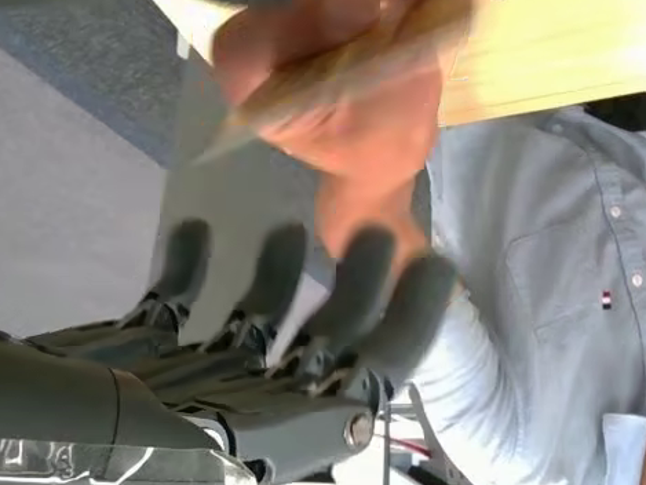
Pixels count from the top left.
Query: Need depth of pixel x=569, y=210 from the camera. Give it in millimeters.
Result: 710 millimeters.
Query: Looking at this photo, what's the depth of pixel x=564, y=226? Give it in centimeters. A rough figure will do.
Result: 71 centimeters.
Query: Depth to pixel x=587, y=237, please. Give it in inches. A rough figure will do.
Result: 27 inches.
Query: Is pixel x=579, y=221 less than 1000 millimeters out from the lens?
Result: Yes.
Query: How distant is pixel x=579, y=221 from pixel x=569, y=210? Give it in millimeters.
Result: 18 millimeters.
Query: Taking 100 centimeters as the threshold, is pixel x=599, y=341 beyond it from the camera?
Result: No.
